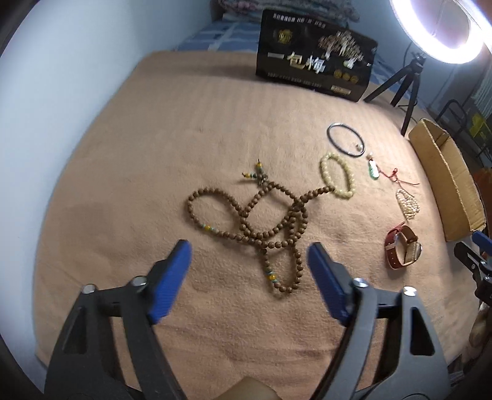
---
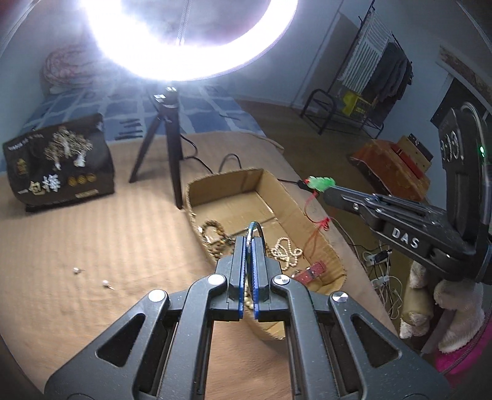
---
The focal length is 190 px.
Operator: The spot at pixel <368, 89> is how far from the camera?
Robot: Around 163.9 cm
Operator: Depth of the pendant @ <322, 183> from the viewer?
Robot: Around 17.6 cm
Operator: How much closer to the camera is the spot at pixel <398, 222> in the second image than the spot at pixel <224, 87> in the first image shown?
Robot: 22.5 cm
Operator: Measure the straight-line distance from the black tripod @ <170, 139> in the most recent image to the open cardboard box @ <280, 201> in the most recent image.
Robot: Around 22.4 cm
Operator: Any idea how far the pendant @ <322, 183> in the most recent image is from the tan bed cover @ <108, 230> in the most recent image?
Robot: Around 31.6 cm
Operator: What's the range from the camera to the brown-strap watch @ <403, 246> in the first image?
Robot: Around 18.7 cm
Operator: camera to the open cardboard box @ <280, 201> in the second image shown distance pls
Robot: Around 35.3 cm
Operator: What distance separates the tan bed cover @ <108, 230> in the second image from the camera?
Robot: Around 24.5 cm
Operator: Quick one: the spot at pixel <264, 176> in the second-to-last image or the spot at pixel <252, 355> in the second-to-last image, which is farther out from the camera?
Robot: The spot at pixel <264, 176> in the second-to-last image
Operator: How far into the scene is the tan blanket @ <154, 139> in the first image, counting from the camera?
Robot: Around 24.1 cm
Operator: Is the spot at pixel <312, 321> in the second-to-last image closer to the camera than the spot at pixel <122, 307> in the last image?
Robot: Yes
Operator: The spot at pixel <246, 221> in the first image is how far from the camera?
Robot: Around 18.9 cm
